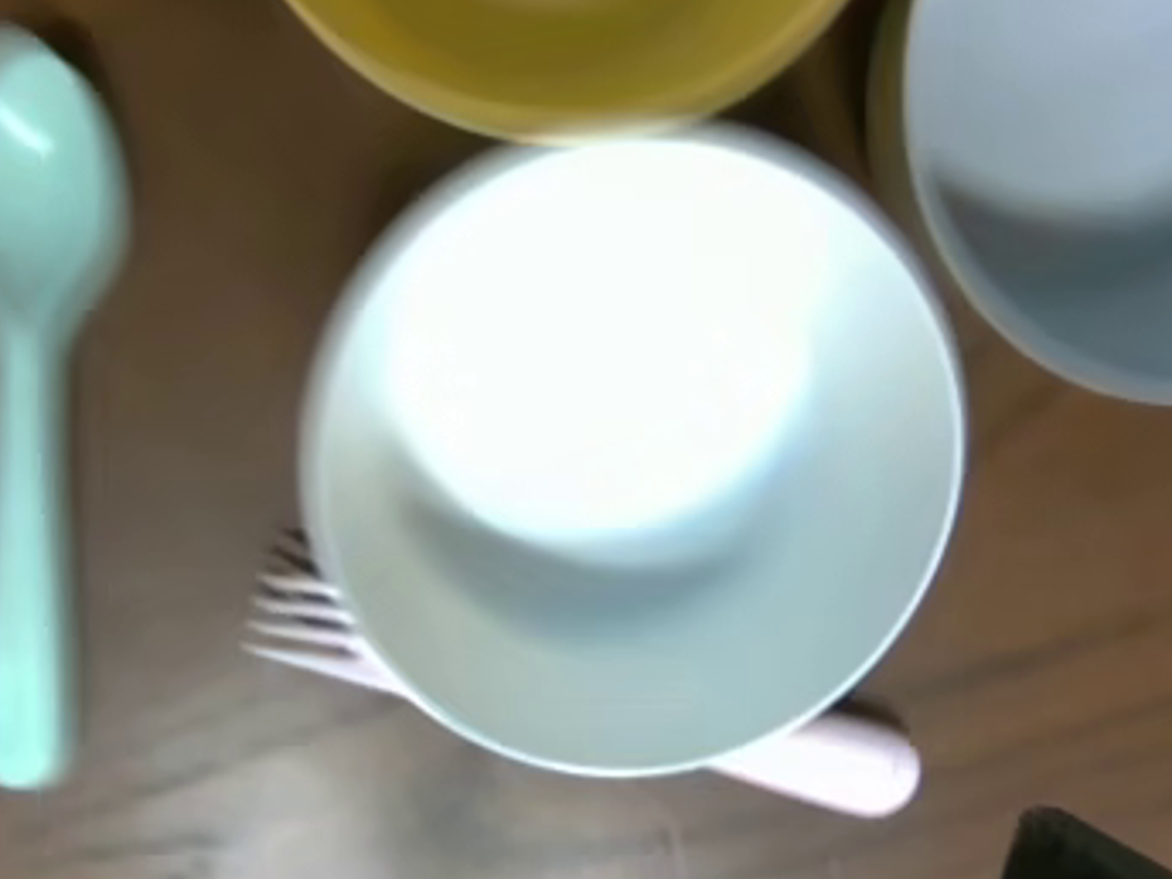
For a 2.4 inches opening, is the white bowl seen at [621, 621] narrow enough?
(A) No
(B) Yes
(A)

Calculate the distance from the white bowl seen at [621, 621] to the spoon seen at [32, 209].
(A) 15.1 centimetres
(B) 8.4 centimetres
(A)

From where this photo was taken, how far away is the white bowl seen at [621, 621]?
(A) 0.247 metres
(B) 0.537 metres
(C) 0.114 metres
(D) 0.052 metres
(A)

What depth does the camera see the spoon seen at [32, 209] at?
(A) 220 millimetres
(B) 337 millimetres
(A)

